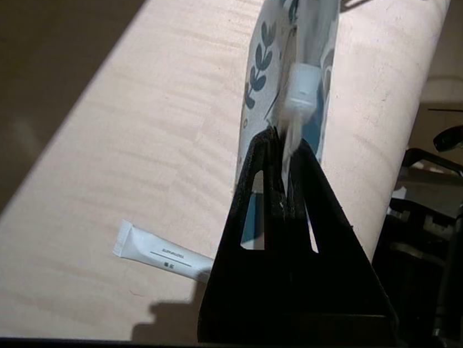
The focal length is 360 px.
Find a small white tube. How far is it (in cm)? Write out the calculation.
Pixel: (162, 255)
Edges: (117, 236), (202, 274)
Apparent span = sqrt((202 - 117)^2 + (274 - 236)^2) = 93 px
True span: about 5.1 cm
Depth = focal length * true span / apparent span = 360 * 5.1 / 93 = 19.7 cm
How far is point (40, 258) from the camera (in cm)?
19.3
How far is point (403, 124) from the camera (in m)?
0.244
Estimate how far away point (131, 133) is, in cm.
22.1
